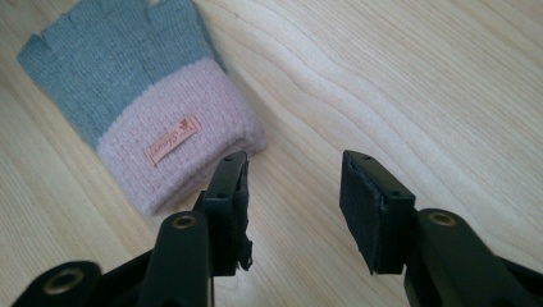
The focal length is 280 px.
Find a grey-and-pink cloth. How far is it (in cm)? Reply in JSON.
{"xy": [123, 63], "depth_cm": 17.7}
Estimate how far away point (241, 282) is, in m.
0.159
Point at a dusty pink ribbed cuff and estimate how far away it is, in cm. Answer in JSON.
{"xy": [196, 92], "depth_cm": 14.6}
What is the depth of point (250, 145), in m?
0.155
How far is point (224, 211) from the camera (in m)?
0.072
